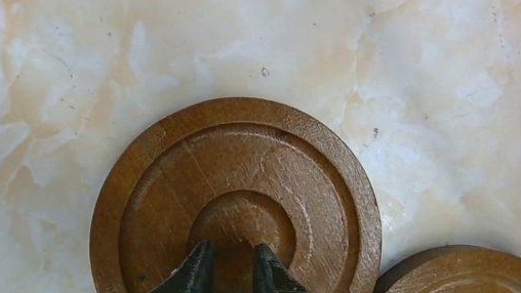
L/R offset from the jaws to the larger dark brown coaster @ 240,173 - Right by 0.002 m.
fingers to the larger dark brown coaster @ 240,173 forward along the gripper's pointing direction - 0.022 m.
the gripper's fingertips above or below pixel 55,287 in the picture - Above.
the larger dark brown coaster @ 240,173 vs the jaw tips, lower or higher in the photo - Higher.
